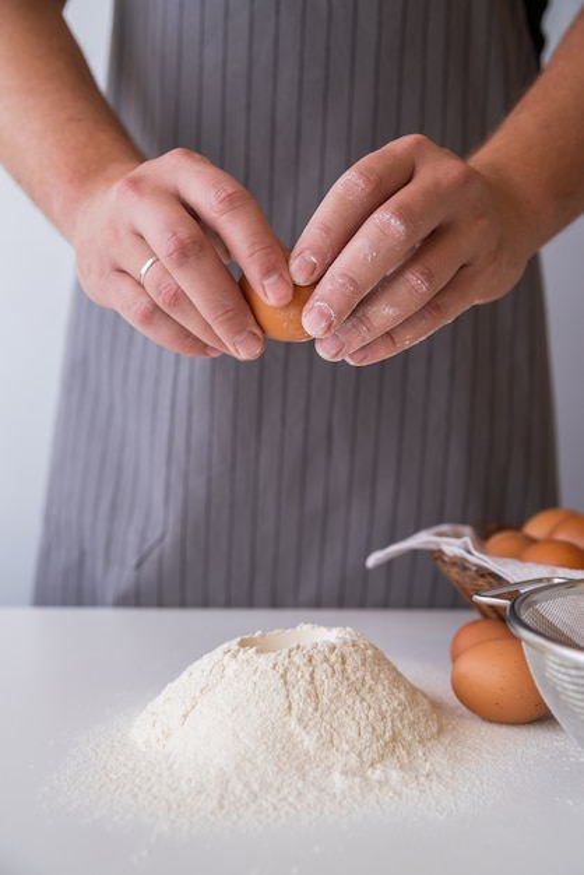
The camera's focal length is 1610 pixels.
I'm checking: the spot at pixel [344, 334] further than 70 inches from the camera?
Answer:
no
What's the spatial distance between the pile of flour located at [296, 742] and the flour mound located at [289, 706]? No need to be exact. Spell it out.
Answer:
one inch
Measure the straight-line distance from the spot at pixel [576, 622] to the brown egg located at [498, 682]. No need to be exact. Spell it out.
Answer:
two inches
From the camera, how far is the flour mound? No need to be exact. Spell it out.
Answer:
thirty-four inches
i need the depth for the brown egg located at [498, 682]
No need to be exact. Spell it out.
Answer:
thirty-six inches
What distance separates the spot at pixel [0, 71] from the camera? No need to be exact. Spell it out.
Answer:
forty-four inches
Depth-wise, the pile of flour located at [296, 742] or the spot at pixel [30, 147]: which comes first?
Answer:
the pile of flour located at [296, 742]
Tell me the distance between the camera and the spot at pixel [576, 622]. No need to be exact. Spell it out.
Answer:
thirty-five inches
